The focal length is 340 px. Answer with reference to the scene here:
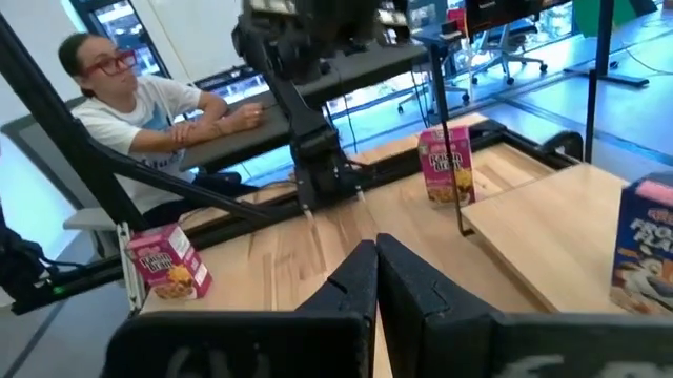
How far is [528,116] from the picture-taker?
2575mm

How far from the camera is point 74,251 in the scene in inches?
101.59

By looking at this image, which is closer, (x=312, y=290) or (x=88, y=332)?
(x=312, y=290)

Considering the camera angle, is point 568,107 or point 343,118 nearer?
point 568,107

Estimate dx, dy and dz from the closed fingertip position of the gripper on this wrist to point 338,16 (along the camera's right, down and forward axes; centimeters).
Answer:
(-1.5, -17.8, 20.3)

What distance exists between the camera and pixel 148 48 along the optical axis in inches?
106.04

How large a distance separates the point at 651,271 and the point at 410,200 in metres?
0.377

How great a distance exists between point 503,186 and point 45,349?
2.568 metres

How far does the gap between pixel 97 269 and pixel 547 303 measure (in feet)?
2.553

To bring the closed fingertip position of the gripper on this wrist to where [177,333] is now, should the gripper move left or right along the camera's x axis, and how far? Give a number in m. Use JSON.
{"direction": "left", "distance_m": 0.028}

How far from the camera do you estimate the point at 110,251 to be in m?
1.235

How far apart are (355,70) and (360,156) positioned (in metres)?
0.345

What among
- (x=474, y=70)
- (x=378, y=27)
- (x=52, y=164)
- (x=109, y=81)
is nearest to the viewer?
(x=378, y=27)

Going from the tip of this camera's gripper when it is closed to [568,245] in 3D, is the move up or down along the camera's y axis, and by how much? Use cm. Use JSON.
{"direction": "down", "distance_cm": 4.2}

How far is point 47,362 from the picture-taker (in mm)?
1825

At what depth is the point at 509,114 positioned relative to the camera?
2.683 m

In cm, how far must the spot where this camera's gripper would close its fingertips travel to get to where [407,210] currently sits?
49.0

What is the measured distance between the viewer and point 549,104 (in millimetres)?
2634

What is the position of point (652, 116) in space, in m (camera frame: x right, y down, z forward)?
(1.915, -0.455, 2.090)

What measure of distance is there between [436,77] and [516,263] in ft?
8.015

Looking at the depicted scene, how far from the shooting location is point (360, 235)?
0.565 metres

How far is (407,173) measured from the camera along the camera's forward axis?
686mm

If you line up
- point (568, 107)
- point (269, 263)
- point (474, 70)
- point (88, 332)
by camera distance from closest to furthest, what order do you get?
point (269, 263) → point (88, 332) → point (568, 107) → point (474, 70)

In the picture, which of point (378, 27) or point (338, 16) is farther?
point (378, 27)

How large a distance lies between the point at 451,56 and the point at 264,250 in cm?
339.0

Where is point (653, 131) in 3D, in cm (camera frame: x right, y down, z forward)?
(179.7, -33.4, 195.4)

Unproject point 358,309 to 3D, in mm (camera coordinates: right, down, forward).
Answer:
(3, 21, 61)
